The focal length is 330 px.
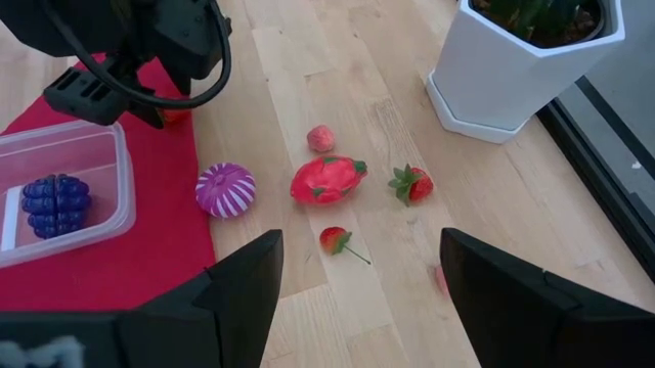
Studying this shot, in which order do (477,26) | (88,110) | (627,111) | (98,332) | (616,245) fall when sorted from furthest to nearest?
(627,111) → (616,245) → (477,26) → (88,110) → (98,332)

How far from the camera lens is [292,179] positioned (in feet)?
1.161

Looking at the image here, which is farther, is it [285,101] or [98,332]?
[285,101]

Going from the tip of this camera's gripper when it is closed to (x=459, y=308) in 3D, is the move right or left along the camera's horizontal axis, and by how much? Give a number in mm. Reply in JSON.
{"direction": "right", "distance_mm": 26}

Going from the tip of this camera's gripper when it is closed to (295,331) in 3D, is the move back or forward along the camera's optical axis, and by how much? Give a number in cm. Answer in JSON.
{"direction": "forward", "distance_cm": 18.2}

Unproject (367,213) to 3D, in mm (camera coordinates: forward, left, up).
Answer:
(340, -40, -28)

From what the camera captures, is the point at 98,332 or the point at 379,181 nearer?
the point at 98,332

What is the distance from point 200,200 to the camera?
311 mm

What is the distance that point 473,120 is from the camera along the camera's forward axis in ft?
1.172

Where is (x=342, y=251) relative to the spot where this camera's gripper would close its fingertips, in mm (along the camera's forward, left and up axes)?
(213, -2, -45)

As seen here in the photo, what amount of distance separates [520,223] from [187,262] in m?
0.332

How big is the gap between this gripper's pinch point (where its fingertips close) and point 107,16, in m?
0.198

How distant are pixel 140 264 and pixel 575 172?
46.2cm

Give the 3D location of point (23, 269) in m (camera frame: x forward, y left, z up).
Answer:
(0.301, 0.281, -0.076)

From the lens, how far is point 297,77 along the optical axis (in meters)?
0.414

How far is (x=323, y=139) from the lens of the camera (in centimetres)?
35.3

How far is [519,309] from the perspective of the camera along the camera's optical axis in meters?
0.067

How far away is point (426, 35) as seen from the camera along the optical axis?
45.1 centimetres

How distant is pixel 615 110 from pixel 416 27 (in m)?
1.539

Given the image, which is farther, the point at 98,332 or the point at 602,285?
the point at 602,285

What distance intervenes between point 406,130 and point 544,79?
143 millimetres

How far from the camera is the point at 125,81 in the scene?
27.0cm

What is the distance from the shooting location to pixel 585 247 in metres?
0.330

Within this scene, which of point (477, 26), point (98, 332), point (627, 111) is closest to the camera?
point (98, 332)

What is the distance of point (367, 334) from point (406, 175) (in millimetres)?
154

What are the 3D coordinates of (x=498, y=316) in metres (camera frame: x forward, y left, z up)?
(0.074, -0.038, -0.029)

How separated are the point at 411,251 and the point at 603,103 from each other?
5.551 feet
